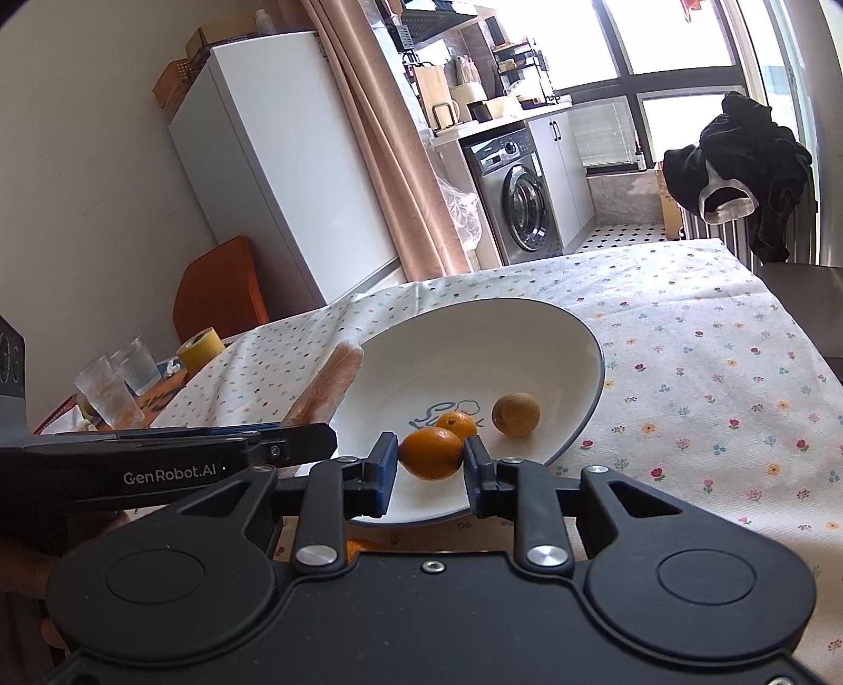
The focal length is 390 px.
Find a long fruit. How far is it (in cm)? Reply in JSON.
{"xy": [330, 390], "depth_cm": 19.4}
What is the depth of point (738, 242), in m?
0.823
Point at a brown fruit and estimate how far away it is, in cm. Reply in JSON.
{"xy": [516, 415], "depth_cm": 21.2}
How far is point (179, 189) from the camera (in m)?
1.144
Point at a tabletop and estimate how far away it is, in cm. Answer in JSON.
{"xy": [712, 369], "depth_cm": 20.5}
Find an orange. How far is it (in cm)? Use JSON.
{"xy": [431, 454], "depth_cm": 12.9}
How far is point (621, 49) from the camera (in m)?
1.714
